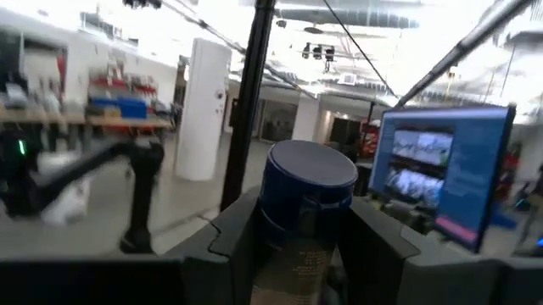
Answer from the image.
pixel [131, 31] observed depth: 4.38 m
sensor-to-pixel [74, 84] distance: 3.83 m
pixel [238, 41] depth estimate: 5.02 m
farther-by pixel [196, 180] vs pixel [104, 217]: 2.00 m
